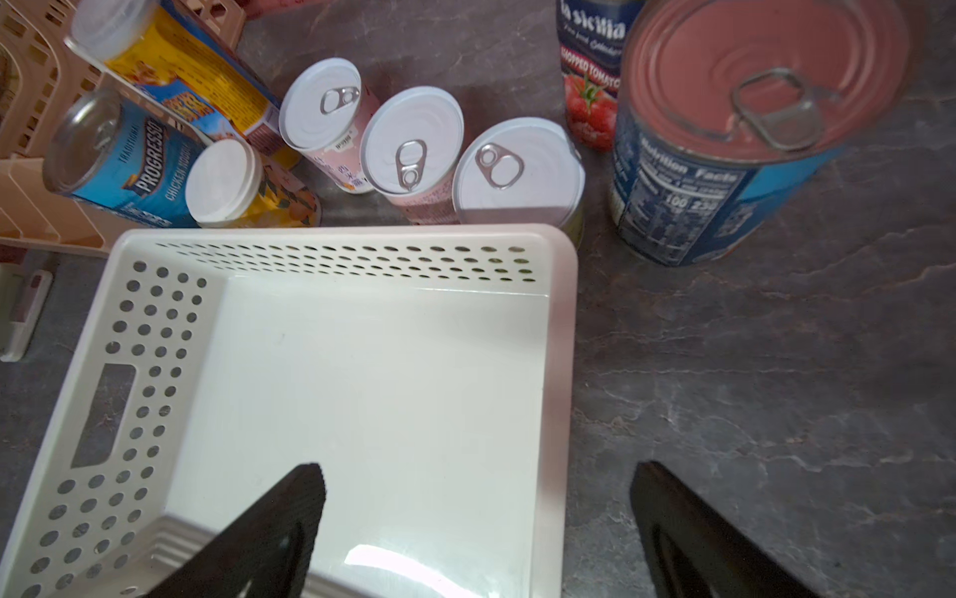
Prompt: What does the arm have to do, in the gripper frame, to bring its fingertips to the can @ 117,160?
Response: left by 0.259m, up by 0.060m and forward by 0.192m

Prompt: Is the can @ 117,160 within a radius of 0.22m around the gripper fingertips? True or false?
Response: false

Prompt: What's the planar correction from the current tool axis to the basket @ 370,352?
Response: left by 0.081m and down by 0.067m

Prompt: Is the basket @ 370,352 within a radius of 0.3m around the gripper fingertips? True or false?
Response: true

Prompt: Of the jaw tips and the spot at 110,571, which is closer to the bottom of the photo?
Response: the spot at 110,571

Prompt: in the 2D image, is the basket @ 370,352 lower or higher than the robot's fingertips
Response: higher

